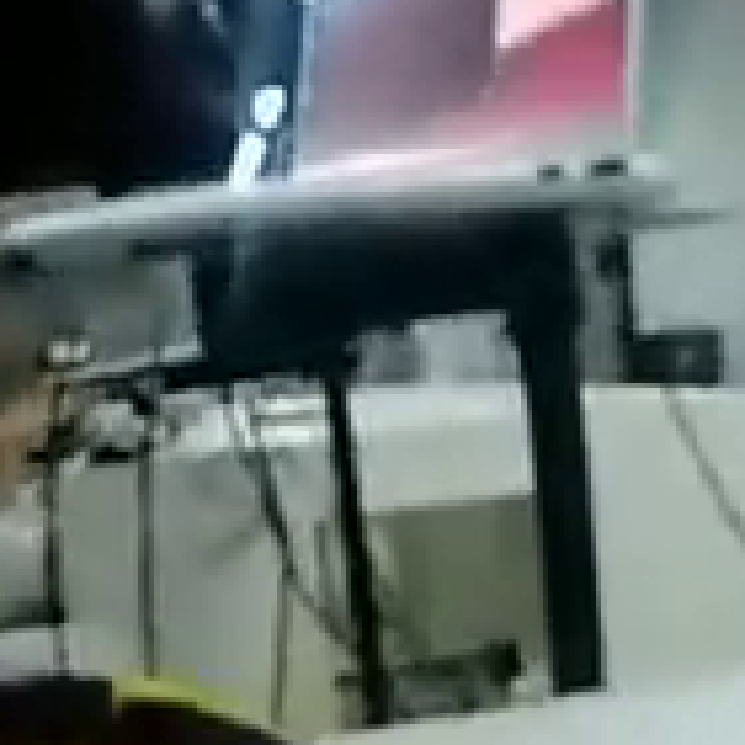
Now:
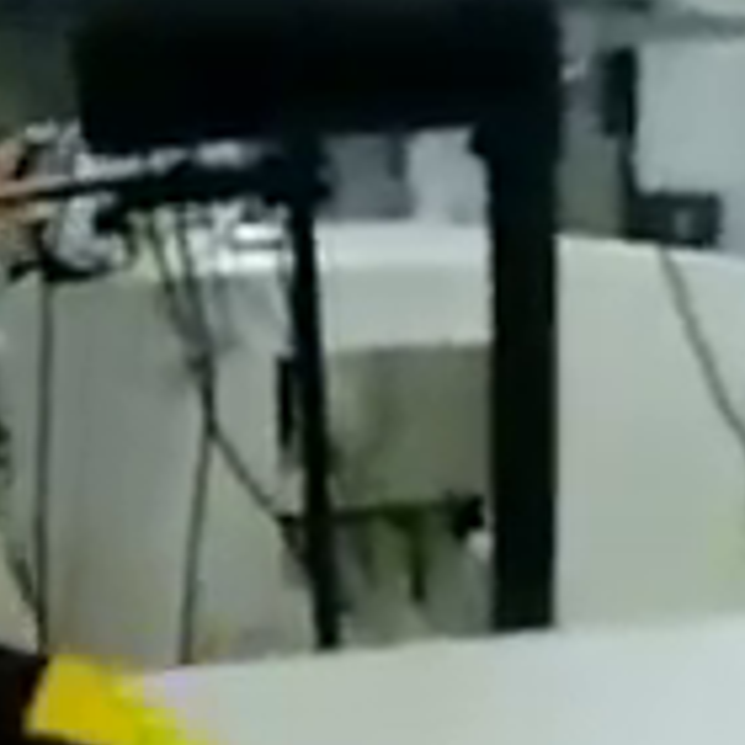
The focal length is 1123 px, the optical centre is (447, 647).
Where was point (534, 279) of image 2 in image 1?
[567, 429]
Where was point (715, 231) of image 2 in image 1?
[717, 366]
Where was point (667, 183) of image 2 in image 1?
[666, 325]
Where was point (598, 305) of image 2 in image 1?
[618, 447]
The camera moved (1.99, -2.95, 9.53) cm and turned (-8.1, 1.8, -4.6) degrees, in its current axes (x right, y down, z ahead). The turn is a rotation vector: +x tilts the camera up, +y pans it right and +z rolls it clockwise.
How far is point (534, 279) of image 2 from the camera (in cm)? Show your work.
Same point in image 1: (567, 429)
Lens distortion: too large to triangulate
Depth ≈ 52.2 cm
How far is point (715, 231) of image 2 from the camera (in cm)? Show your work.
Same point in image 1: (717, 366)
Lens distortion: too large to triangulate
Depth ≈ 391.7 cm
